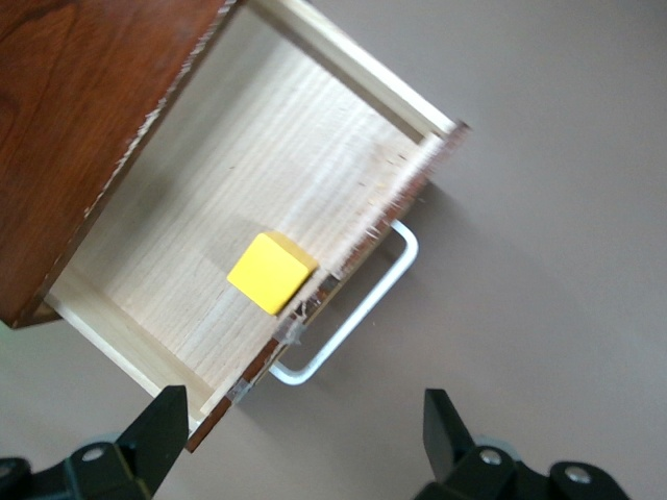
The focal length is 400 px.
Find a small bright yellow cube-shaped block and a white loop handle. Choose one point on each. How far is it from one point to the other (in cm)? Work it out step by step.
Small bright yellow cube-shaped block: at (272, 270), depth ~ 31.6 cm
White loop handle: at (293, 377), depth ~ 33.6 cm
Offset in the image plane ~ 9.2 cm
Depth offset = 33.6 - 31.6 = 2.0 cm
Total distance = sqrt(offset in the image plane**2 + depth offset**2) = sqrt(9.2**2 + 2.0**2) = 9.4 cm
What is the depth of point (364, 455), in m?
0.475
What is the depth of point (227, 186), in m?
0.366
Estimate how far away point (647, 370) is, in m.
0.420
